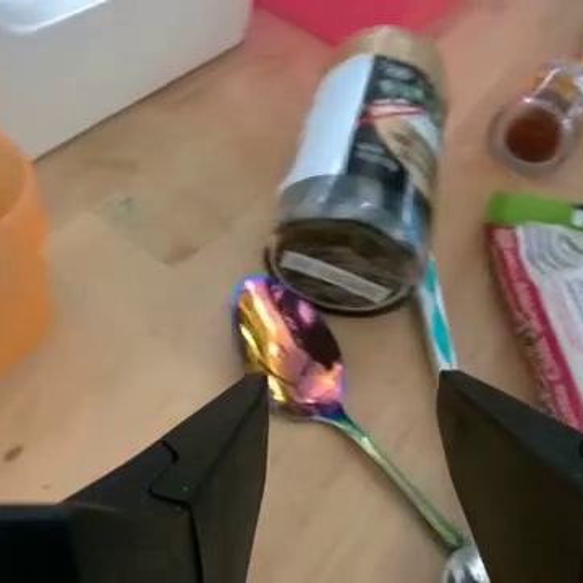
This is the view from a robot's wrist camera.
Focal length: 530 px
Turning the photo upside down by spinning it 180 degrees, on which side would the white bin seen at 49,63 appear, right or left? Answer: Right.
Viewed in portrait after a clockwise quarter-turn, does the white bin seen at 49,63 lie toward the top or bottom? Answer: Top.
